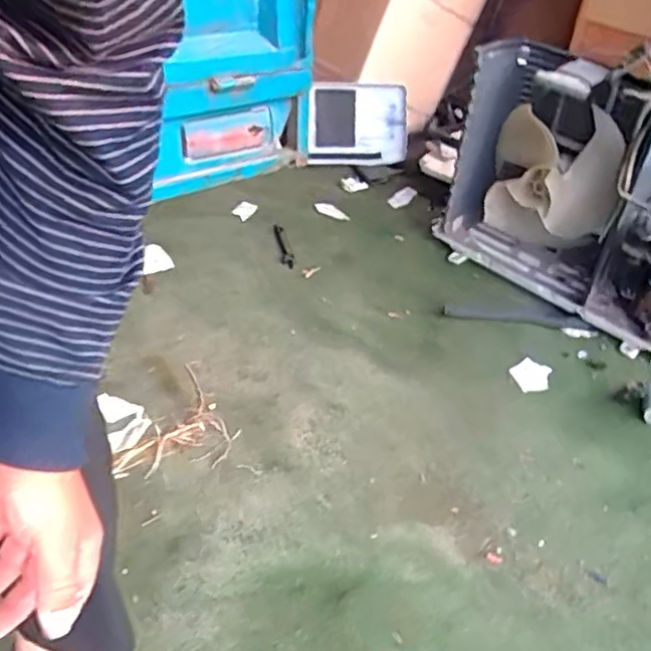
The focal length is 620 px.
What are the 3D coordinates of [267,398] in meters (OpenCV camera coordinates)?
(-0.120, 0.159, 1.353)

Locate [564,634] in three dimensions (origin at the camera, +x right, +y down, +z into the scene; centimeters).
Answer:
(38.3, 49.7, 93.7)

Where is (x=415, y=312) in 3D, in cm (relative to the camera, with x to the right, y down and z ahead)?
(24.0, -3.1, 163.9)

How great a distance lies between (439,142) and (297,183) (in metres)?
0.52

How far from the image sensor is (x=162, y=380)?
141.0 cm

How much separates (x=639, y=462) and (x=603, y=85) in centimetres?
94.6

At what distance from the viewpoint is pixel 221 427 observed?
1.27m

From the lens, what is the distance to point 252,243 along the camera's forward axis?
6.494 feet

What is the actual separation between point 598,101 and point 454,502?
108.3 cm

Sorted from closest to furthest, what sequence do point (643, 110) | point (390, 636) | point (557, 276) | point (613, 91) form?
1. point (390, 636)
2. point (643, 110)
3. point (613, 91)
4. point (557, 276)

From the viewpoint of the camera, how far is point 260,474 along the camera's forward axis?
1165 millimetres

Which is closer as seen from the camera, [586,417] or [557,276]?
[586,417]

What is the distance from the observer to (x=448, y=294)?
1.73m

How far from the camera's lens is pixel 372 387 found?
1408 mm

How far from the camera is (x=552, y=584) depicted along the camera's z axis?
1024mm

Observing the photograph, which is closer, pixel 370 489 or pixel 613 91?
pixel 370 489

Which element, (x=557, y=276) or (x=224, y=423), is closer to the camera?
(x=224, y=423)

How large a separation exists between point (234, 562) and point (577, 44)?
83.01 inches

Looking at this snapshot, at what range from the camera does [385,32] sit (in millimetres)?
2377

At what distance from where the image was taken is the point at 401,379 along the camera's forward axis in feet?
4.72

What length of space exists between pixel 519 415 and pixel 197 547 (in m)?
0.75

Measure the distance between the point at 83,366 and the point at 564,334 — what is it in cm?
141.2

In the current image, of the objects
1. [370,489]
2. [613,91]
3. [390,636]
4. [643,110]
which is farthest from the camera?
[613,91]
